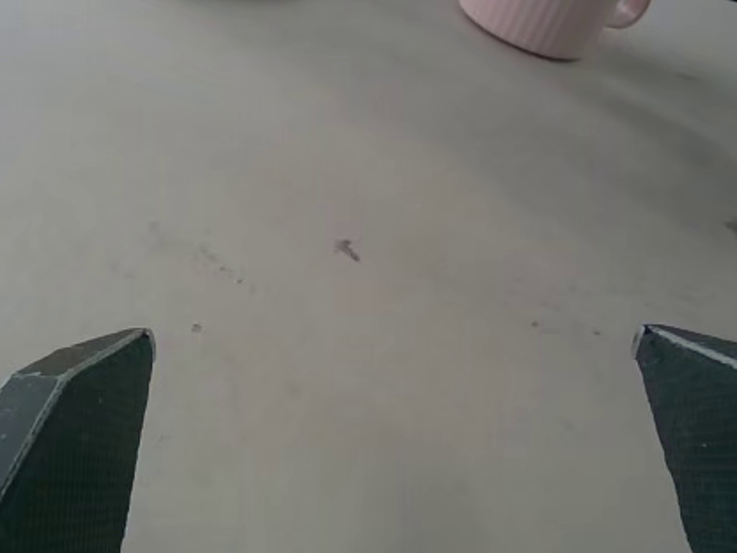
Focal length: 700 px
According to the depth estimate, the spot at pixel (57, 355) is 3.2 inches from the camera.
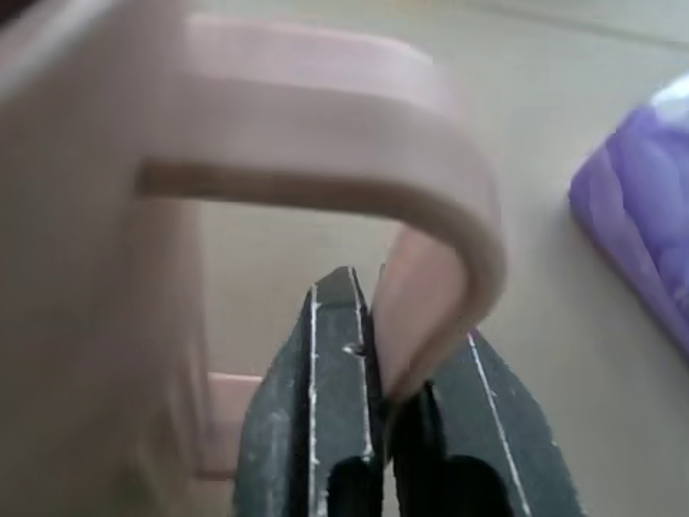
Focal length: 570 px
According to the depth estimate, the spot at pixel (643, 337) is 5.9 inches from the camera.
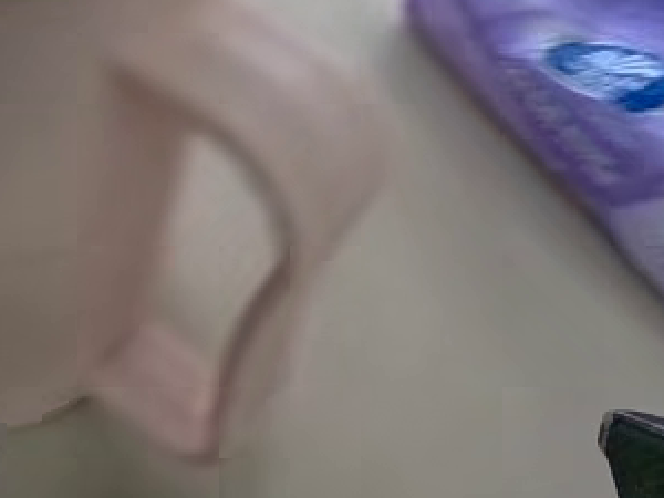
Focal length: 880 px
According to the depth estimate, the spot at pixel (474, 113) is 9.3 inches from the camera.
